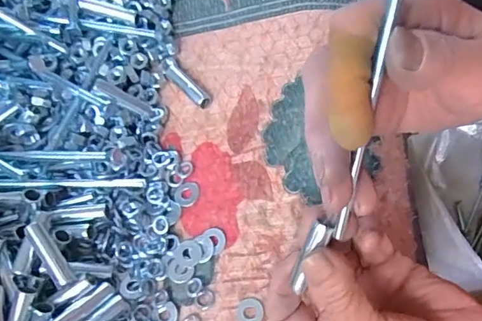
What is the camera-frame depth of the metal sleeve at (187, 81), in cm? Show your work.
Edge pixels: (163, 61), (206, 107)
Real span across the line of sight ≈ 4.8 cm
Apparent span = sqrt((206 - 163)^2 + (107 - 61)^2) = 63 px
Focal length ≈ 470 px
Distance from the camera = focal length * real span / apparent span = 470 * 4.8 / 63 = 35.8 cm
